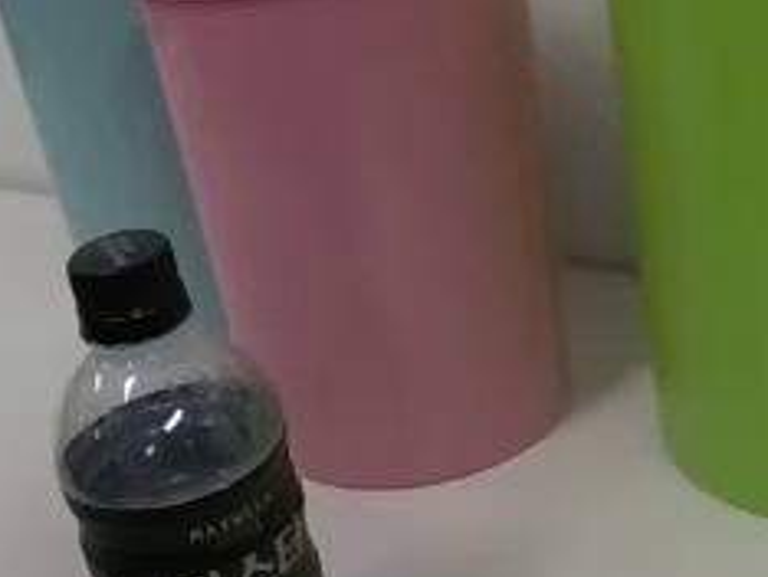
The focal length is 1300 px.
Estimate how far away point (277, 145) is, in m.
0.485
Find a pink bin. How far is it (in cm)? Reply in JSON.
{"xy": [359, 136], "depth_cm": 48.0}
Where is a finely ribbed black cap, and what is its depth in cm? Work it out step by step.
Position in the image: (116, 290)
Edges: (114, 233), (140, 338)
Size in pixels = √((140 − 114)² + (338 − 233)²) = 108 px
Physical size ≈ 3.1 cm
Distance from the camera = focal length × physical size / size in pixels = 1300 × 3.1 / 108 = 37.3 cm
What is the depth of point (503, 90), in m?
0.501
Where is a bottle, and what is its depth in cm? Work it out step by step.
Position in the image: (178, 477)
Edges: (82, 545), (298, 489)
Size in pixels = √((298 − 82)² + (545 − 489)²) = 223 px
Physical size ≈ 6.4 cm
Distance from the camera = focal length × physical size / size in pixels = 1300 × 6.4 / 223 = 37.3 cm
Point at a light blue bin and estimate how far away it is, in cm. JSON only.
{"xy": [80, 47], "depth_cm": 62.8}
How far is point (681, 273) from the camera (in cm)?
47.1
